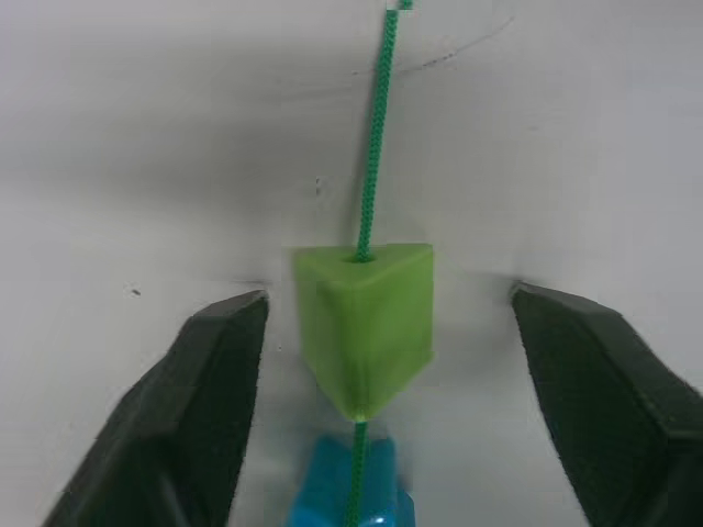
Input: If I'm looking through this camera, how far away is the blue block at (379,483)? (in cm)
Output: 10.1
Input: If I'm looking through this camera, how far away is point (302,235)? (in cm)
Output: 10.2
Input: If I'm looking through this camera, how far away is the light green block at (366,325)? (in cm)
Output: 8.2
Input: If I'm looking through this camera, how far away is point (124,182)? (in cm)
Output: 10.1
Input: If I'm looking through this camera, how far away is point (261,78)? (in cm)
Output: 9.3
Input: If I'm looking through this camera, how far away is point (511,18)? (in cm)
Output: 8.7
